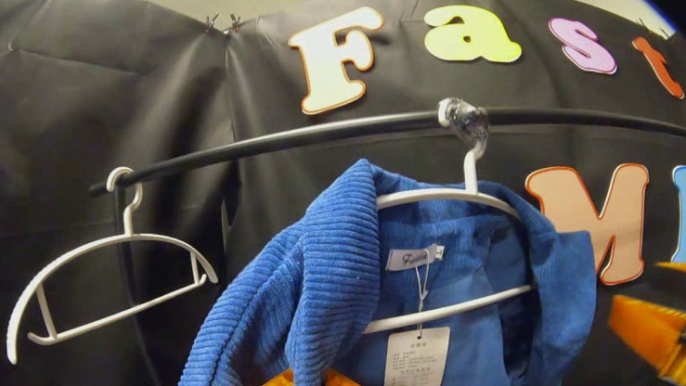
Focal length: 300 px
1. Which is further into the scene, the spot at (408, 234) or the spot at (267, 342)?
Out of the spot at (408, 234) and the spot at (267, 342), the one further from the camera is the spot at (408, 234).
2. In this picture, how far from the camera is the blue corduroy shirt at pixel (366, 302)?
From the lens, the blue corduroy shirt at pixel (366, 302) is about 13.0cm away.
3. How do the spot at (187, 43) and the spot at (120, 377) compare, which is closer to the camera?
Comparing how far the spot at (187, 43) and the spot at (120, 377) are from the camera, the nearer is the spot at (120, 377).
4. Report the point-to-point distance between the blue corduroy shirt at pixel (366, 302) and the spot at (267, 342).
The straight-line distance between the blue corduroy shirt at pixel (366, 302) and the spot at (267, 342) is 5.3cm.
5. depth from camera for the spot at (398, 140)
The spot at (398, 140) is at a depth of 61.8cm.
